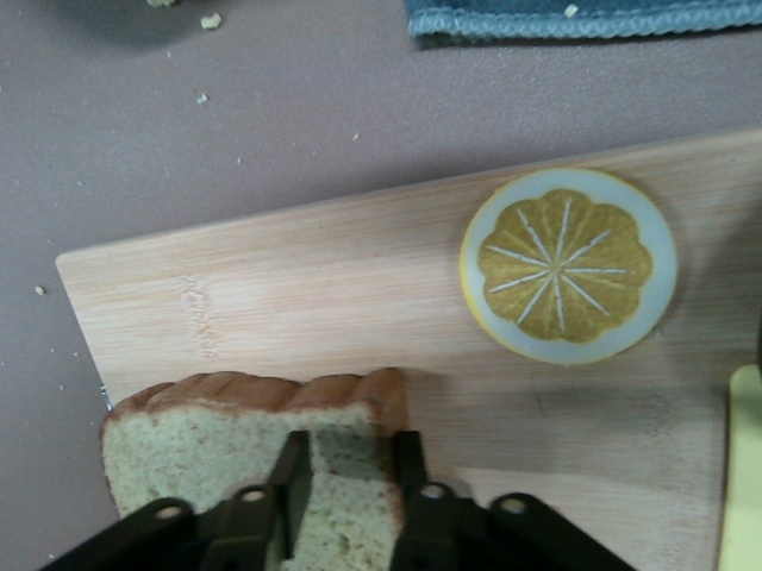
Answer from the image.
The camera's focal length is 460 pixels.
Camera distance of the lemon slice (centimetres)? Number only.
13.1
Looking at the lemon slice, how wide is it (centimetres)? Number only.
5.9
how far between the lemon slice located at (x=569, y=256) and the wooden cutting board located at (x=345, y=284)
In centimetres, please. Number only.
7.2
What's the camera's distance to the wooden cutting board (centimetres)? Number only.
15.9
